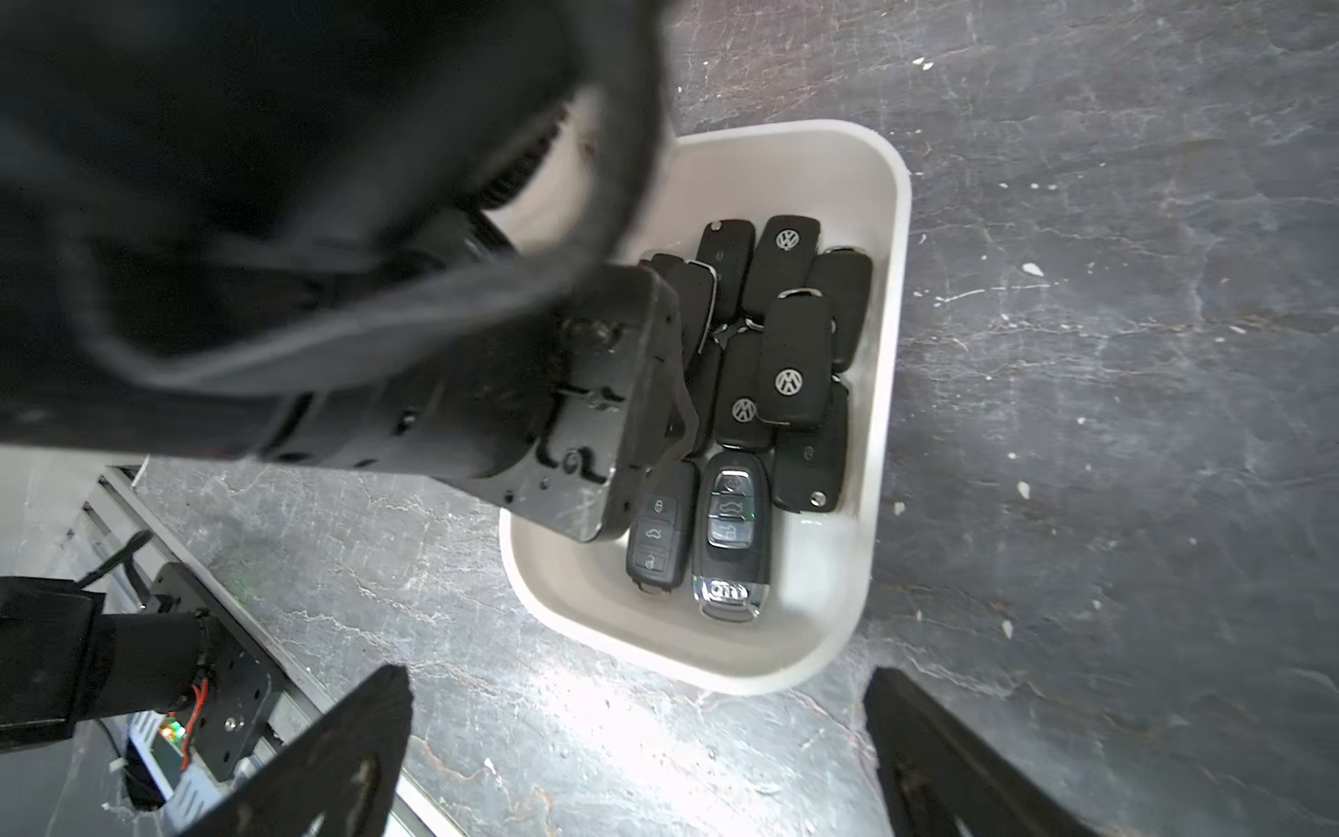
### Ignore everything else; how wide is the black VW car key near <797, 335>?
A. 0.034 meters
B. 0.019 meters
A.

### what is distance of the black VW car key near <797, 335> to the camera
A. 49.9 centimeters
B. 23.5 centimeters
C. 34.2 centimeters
B.

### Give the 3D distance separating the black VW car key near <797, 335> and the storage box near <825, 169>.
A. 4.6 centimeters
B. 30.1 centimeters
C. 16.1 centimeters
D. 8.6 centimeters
D.

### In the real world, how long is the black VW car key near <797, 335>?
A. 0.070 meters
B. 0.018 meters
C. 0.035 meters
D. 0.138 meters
A.

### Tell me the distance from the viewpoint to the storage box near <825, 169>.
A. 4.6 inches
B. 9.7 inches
B.

